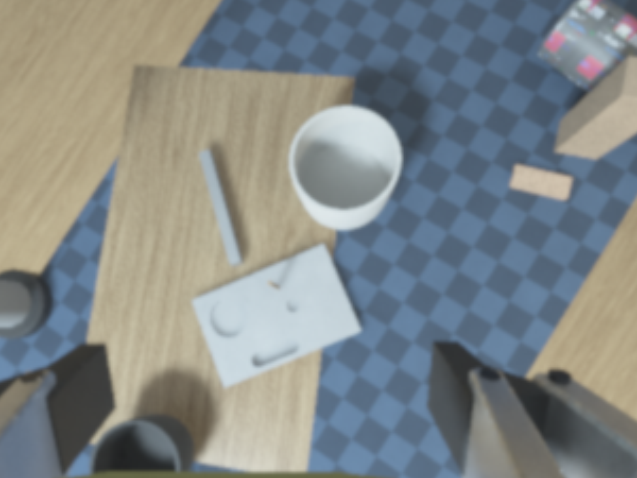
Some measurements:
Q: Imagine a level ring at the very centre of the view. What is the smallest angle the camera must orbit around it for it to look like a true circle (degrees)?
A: 12°
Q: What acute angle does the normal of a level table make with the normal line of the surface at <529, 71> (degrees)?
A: 0°
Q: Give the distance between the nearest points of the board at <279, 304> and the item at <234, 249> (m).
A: 0.018 m
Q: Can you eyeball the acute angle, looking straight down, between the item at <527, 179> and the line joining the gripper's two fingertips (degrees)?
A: 17°
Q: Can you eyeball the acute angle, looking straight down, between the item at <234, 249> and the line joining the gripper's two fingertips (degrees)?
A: 74°
